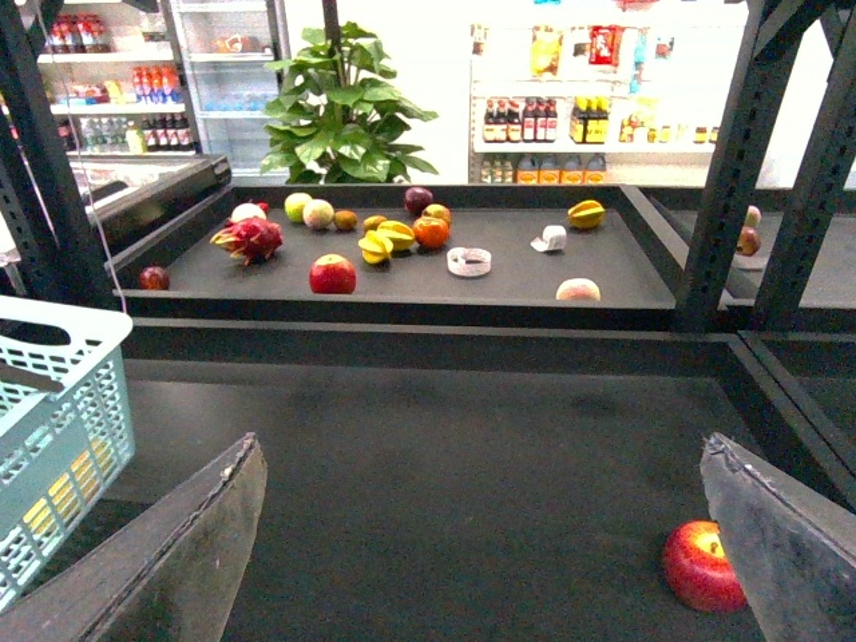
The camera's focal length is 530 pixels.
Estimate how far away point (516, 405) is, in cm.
77.3
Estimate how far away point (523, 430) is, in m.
0.729
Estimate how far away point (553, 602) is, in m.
0.516
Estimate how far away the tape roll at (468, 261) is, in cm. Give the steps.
Real span ≈ 9.2 cm
Edge pixels: (447, 262), (490, 262)
Span in pixels = 490 − 447 = 43 px
Depth = focal length × real span ÷ span in pixels = 530 × 9.2 ÷ 43 = 113.4 cm
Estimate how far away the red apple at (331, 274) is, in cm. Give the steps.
Real span ≈ 8.8 cm
Edge pixels: (309, 274), (355, 274)
Span in pixels = 355 − 309 = 46 px
Depth = focal length × real span ÷ span in pixels = 530 × 8.8 ÷ 46 = 101.4 cm
